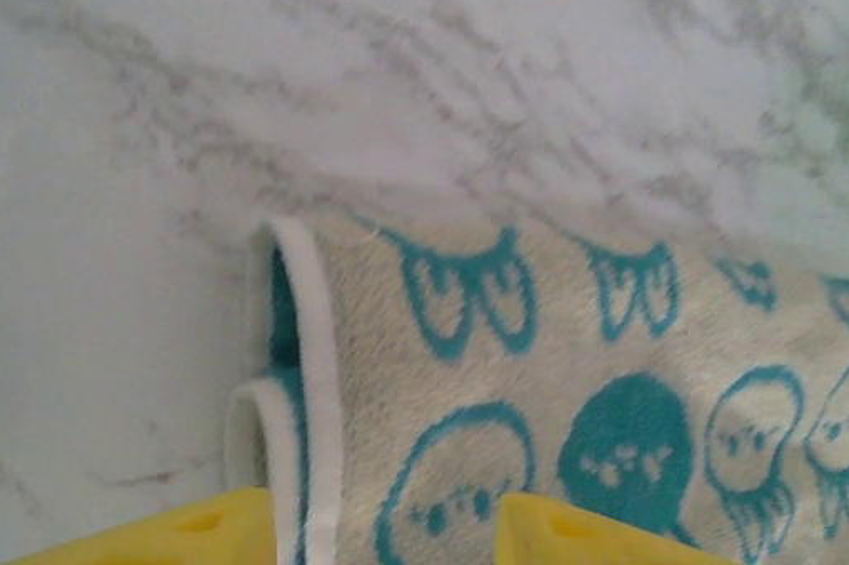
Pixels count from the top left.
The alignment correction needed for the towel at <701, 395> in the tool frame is 9.4 cm right and 4.3 cm down.
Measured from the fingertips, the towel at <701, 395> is 13.8 cm away.
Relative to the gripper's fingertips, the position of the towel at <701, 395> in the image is higher.
